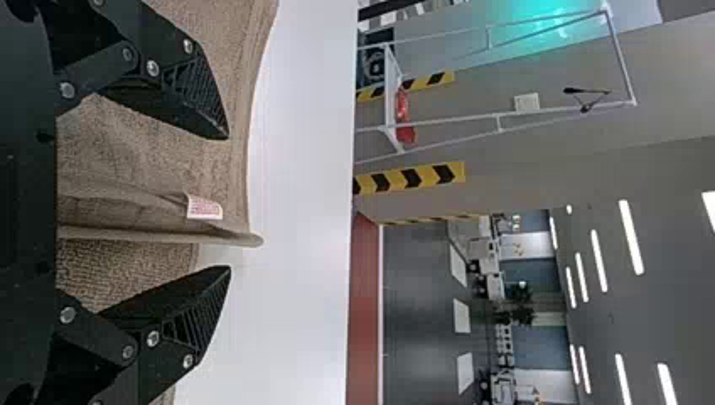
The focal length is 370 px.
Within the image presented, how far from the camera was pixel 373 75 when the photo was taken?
2.513 meters

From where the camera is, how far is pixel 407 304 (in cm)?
370.9

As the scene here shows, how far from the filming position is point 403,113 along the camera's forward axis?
2.041m

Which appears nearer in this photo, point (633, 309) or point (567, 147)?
point (567, 147)

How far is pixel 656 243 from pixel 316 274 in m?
5.623

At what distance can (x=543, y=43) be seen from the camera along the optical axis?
6.773 ft

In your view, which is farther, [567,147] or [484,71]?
[484,71]

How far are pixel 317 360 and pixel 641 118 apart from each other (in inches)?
80.24

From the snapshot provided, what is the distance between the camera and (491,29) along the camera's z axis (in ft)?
7.185

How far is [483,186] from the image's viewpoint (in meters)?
2.175

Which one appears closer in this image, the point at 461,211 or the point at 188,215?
the point at 188,215

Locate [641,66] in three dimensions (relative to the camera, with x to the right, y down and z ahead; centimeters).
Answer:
(139.2, -67.1, 181.2)

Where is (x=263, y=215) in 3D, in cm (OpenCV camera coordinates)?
(-8.2, 1.2, 30.4)

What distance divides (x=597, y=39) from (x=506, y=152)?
0.771 meters

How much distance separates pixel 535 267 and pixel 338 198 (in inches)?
536.20

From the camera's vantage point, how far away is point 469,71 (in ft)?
7.191

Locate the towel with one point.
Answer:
(152, 140)

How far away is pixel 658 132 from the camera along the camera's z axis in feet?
5.588
